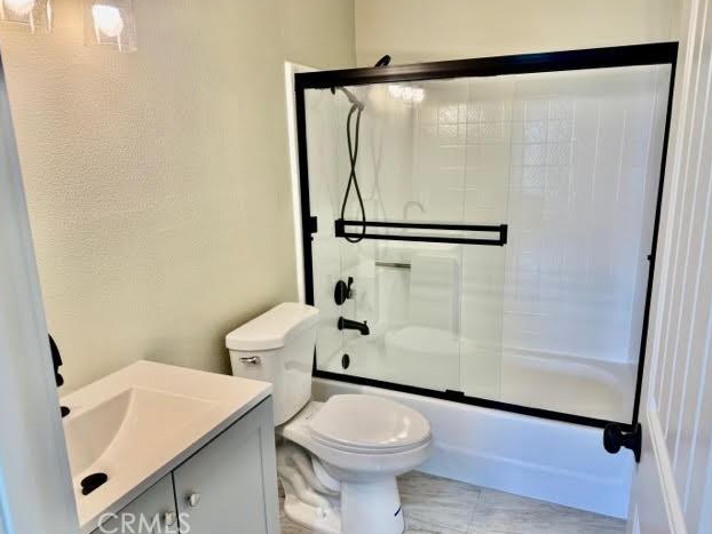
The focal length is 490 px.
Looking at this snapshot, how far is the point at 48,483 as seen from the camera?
1.50ft

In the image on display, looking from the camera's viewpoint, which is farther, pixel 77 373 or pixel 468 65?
pixel 468 65

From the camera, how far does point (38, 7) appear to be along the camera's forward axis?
46.5 inches

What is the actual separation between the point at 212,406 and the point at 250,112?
126cm

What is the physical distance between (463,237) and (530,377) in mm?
845

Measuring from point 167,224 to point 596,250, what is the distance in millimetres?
2201

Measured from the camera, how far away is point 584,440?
2024 millimetres

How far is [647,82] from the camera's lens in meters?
2.42

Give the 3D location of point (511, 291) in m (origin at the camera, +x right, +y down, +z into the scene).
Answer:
(0.92, 0.14, 2.89)

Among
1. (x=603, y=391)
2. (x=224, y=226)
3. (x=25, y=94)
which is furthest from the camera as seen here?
(x=603, y=391)

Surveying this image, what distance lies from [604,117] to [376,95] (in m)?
1.19

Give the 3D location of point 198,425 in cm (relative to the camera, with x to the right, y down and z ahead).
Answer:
(-38, 38, 117)

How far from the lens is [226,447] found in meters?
1.22

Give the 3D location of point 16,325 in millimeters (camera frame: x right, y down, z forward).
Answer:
(-286, 49, 413)

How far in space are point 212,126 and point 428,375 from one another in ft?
5.16

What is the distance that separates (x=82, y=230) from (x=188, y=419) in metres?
0.61

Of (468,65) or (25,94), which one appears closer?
(25,94)

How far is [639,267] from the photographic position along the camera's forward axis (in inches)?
102

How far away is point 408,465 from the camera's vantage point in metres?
1.80

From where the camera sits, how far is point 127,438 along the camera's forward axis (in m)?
1.26

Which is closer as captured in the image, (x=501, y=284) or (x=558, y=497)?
(x=558, y=497)

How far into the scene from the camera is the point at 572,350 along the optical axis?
9.17 ft

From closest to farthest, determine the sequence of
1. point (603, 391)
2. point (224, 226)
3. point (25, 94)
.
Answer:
point (25, 94) → point (224, 226) → point (603, 391)
